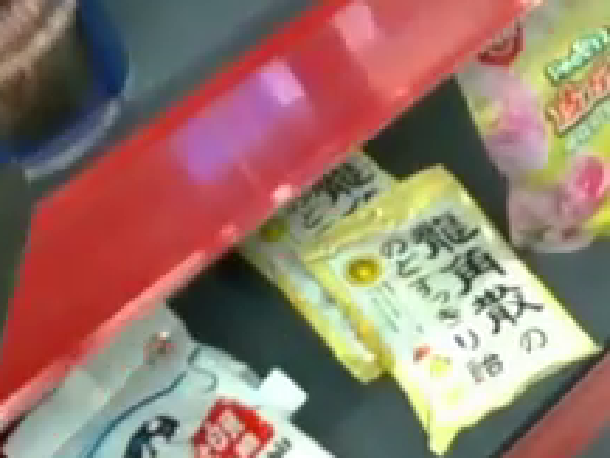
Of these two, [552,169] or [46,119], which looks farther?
[552,169]

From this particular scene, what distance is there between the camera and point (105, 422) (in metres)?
0.60

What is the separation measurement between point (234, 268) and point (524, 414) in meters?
0.25

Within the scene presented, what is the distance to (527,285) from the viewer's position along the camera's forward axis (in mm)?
637

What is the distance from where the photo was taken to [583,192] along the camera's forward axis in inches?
24.61

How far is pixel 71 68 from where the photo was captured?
8.43 inches

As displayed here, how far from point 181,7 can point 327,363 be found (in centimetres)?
42.9

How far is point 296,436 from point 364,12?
15.27 inches

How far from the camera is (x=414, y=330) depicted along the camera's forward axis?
2.049 feet

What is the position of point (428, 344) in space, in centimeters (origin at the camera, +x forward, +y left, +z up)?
(61.5, -8.3, -7.8)

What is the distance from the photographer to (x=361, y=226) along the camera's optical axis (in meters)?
0.69

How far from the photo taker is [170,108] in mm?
237

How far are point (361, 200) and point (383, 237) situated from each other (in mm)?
43

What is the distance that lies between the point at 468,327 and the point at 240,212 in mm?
398

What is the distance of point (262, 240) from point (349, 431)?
16.9cm

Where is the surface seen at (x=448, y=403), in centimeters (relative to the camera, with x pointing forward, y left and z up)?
(59.4, -9.3, -11.4)

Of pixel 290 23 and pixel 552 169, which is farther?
pixel 552 169

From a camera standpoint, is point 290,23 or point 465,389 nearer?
point 290,23

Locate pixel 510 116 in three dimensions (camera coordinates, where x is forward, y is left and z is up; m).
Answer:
(0.578, -0.129, 0.070)

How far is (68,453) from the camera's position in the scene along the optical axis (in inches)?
23.51

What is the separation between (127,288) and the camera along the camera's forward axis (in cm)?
24.1
